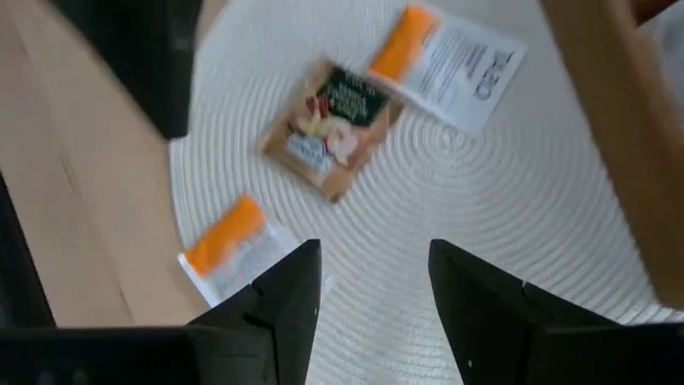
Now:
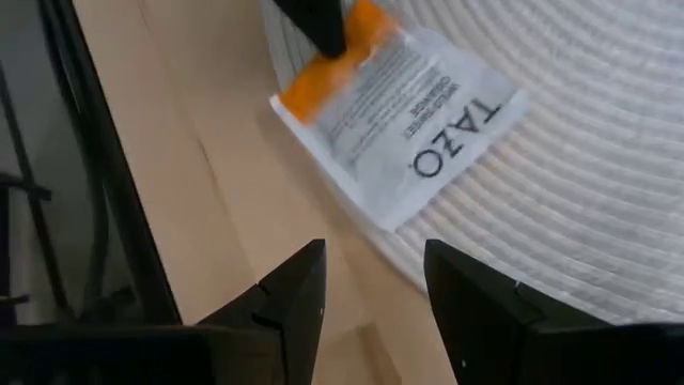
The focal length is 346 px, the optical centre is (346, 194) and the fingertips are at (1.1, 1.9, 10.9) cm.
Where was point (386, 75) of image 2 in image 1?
[257, 253]
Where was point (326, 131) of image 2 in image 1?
[217, 285]
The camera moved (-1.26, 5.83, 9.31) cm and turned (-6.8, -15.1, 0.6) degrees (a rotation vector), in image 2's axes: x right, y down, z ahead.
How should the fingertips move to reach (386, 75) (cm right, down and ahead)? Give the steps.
In image 1: (257, 253)
Lens distortion: small
With the camera's turn undone = (257, 253) rotated by (6.8, 15.1, -0.6) degrees = (351, 210)
Disparity in y = 210 - 75 = 135 px
Pixels from centre = 210 - 194 = 16 px
Depth = (focal length * move down - pixels from centre * move ahead) / disparity = (346 * 5.83 - 16 * 9.31) / 135 = (2017.18 - 148.96) / 135 = 1868.22 / 135 = 13.8 cm
Right of the camera = (x - centre x) * depth / focal length = (386 - 346) * 13.8 / 346 = 1.6 cm
Down from the camera = (y - centre y) * depth / focal length = (75 - 194) * 13.8 / 346 = -4.7 cm
From the fingertips = (right, down, depth) - fingertips = (1.6, -4.7, 13.8) - (1.1, 1.9, 10.9) = (0.5, -6.6, 2.9) cm
Between the fingers? no
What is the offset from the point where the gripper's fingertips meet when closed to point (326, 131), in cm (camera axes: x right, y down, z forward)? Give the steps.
In image 1: (217, 285)
Lens distortion: small
With the camera's turn undone = (217, 285) rotated by (6.8, 15.1, -0.6) degrees = (316, 239)
Disparity in y = 239 - 131 = 108 px
Pixels from centre = 239 - 194 = 45 px
Depth = (focal length * move down - pixels from centre * move ahead) / disparity = (346 * 5.83 - 45 * 9.31) / 108 = (2017.18 - 418.95) / 108 = 1598.23 / 108 = 14.8 cm
Right of the camera = (x - centre x) * depth / focal length = (326 - 346) * 14.8 / 346 = -0.9 cm
Down from the camera = (y - centre y) * depth / focal length = (131 - 194) * 14.8 / 346 = -2.7 cm
From the fingertips = (right, down, depth) - fingertips = (-0.9, -2.7, 14.8) - (1.1, 1.9, 10.9) = (-2.0, -4.6, 3.9) cm
Between the fingers? no
